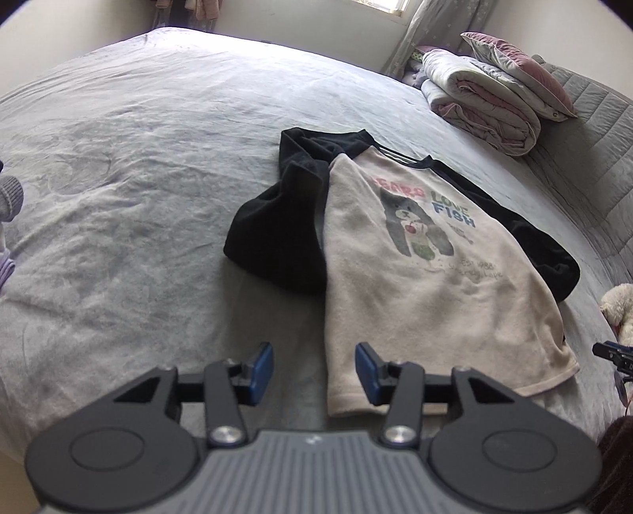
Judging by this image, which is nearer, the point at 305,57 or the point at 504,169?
the point at 504,169

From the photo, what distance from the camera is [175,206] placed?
266mm

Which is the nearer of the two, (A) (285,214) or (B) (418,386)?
(B) (418,386)

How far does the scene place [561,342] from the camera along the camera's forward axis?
0.29m

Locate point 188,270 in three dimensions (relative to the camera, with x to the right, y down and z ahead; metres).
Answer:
(-0.100, -0.007, 0.225)

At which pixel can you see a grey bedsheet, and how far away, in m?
(138, 178), 0.274 m

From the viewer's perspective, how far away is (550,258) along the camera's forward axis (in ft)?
1.32

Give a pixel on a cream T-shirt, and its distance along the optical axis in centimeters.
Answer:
[427, 276], 30.1 centimeters

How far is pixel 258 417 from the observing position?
0.17 metres

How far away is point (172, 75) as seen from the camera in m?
0.54

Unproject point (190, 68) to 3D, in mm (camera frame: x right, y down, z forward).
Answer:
(-327, -564, 596)

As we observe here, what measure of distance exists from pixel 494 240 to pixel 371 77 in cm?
113.2

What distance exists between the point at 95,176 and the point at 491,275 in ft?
1.66

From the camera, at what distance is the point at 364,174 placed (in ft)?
1.25

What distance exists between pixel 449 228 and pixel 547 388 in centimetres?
25.3

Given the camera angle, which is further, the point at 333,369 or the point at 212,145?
the point at 212,145

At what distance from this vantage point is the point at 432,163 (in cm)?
51.0

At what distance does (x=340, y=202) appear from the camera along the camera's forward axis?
1.013 ft

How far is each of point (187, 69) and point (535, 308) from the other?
0.91 m
